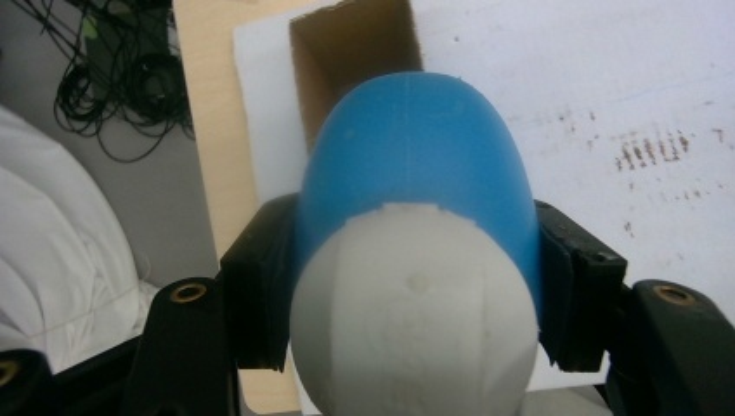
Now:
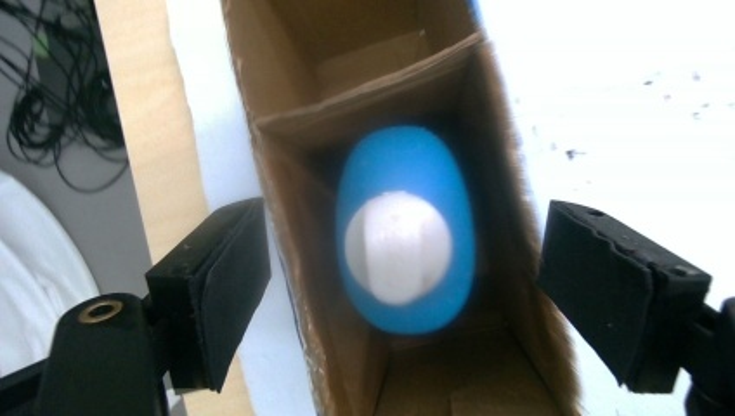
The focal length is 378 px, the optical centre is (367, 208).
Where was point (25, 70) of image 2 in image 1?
[74, 45]
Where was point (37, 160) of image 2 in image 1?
[80, 130]
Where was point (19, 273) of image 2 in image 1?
[65, 228]
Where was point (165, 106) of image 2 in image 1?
[226, 107]
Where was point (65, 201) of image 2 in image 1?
[104, 169]
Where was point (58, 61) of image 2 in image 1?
[107, 44]
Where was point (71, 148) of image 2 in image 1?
[111, 121]
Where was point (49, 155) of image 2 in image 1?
[91, 126]
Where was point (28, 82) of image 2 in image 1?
[77, 57]
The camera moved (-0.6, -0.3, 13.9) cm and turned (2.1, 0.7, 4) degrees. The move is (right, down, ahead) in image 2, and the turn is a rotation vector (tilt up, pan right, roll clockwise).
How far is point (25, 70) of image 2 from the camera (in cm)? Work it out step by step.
In image 1: (74, 45)
Lens distortion: small
Corrected for the turn = (74, 45) rotated by (-2.1, -0.7, -4) degrees = (61, 80)
Disparity in x = 61 - 25 = 36 px
Pixels from centre = 61 - 367 = -306 px
Depth = (focal length · move right - pixels from centre · move ahead) / disparity = (378 · (-0.6) - (-306) · 13.9) / 36 = (-226.8 - (-4253.4)) / 36 = 4026.6 / 36 = 111.8 cm
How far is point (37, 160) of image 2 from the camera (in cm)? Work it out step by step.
In image 1: (80, 130)
Lens distortion: small
Corrected for the turn = (80, 130) rotated by (-2.1, -0.7, -4) degrees = (70, 164)
Disparity in x = 70 - 37 = 33 px
Pixels from centre = 70 - 367 = -297 px
Depth = (focal length · move right - pixels from centre · move ahead) / disparity = (378 · (-0.6) - (-297) · 13.9) / 33 = (-226.8 - (-4128.3)) / 33 = 3901.5 / 33 = 118.2 cm
